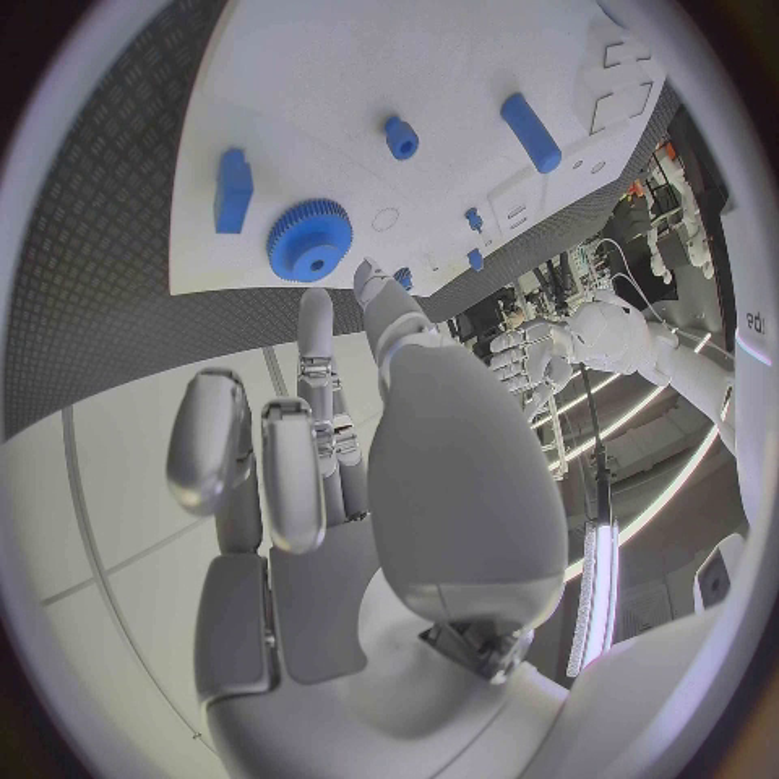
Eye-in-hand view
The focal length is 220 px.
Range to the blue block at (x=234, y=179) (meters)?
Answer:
0.06 meters
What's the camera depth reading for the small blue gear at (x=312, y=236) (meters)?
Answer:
0.12 meters
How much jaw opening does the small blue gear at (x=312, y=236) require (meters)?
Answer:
0.06 meters
